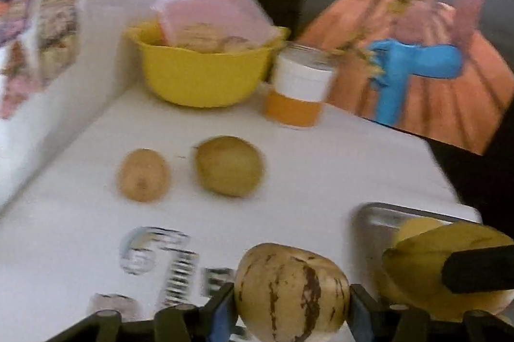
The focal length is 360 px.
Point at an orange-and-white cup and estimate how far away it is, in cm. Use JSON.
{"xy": [306, 72], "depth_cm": 42.9}
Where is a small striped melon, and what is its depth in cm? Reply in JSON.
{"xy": [292, 295], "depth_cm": 12.8}
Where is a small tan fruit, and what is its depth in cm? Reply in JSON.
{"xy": [145, 172], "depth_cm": 27.3}
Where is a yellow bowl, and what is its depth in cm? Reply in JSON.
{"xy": [182, 76], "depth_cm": 39.1}
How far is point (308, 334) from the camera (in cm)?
12.9
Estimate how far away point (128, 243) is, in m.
0.25
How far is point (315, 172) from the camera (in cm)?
40.5
